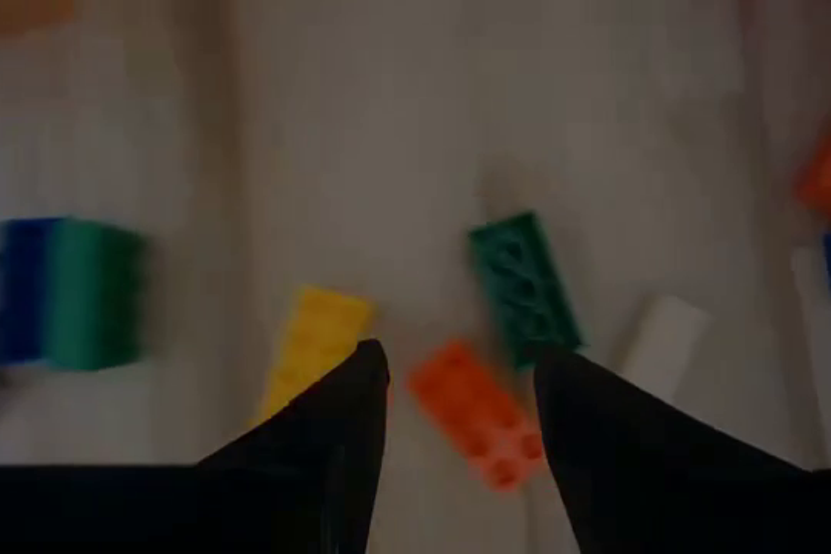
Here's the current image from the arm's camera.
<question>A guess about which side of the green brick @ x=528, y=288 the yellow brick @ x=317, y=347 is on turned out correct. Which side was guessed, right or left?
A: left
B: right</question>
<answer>A</answer>
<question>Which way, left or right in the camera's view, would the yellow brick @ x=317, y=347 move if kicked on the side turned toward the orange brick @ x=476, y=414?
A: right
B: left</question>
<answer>B</answer>
